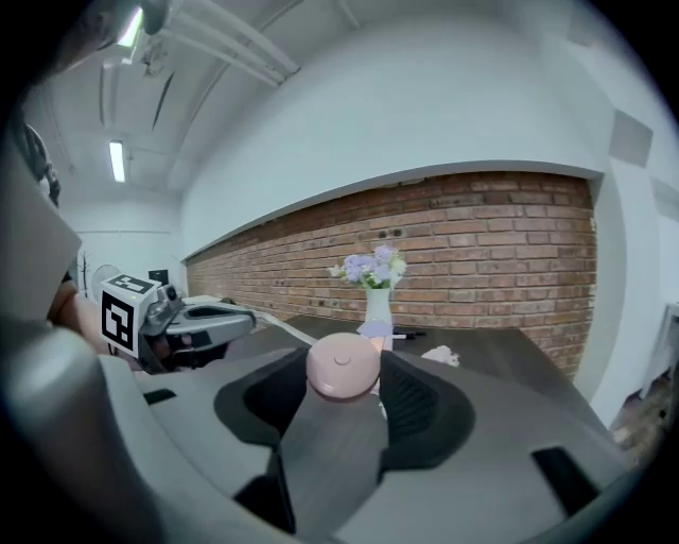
Query: What distance is the round pink tape measure from the camera at?
Result: From where the picture was taken, the round pink tape measure is about 100 millimeters away.
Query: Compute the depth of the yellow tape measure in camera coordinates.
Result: I can't spot any yellow tape measure.
